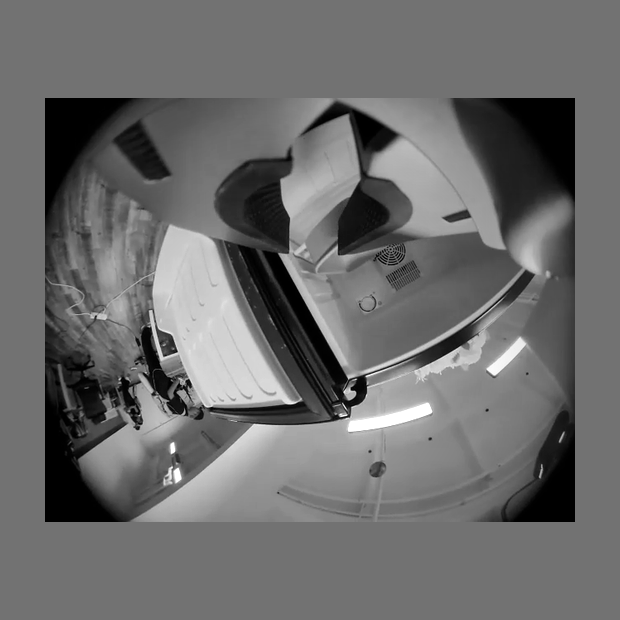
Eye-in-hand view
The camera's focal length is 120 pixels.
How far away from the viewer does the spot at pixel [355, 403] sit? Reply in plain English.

About 5.0 inches.

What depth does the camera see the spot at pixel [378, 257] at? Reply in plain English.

About 11.5 inches.

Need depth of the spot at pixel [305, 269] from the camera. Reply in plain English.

It's about 7.8 inches away.

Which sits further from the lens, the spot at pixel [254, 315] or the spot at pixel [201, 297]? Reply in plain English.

It would be the spot at pixel [201, 297].

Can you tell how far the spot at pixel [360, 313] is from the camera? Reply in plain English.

Its depth is about 13.2 inches.

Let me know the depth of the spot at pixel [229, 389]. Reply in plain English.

Roughly 7.6 inches from the viewpoint.

